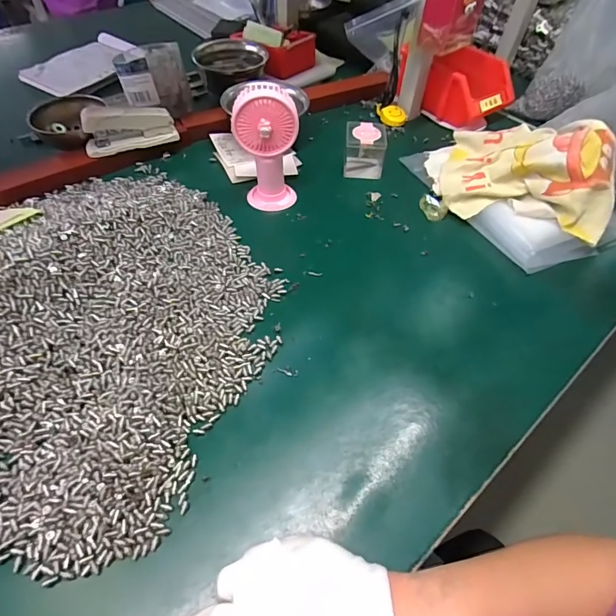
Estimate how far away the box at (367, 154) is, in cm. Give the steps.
Endpoints: (365, 122), (365, 179)
Real size ≈ 8.4 cm
Size in pixels = 179 − 122 = 57 px
Focal length ≈ 400 px
Distance from the camera = focal length × real size ÷ size in pixels = 400 × 8.4 ÷ 57 = 58.9 cm
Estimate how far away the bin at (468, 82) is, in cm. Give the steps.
Endpoints: (423, 93), (514, 93)
Real size ≈ 15.1 cm
Size in pixels = 514 − 423 = 91 px
Distance from the camera = focal length × real size ÷ size in pixels = 400 × 15.1 ÷ 91 = 66.4 cm
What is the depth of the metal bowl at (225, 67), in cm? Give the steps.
Endpoints: (201, 77), (264, 48)
Real size ≈ 12.2 cm
Size in pixels = √((264 − 201)² + (77 − 48)²) = 69 px
Distance from the camera = focal length × real size ÷ size in pixels = 400 × 12.2 ÷ 69 = 70.7 cm
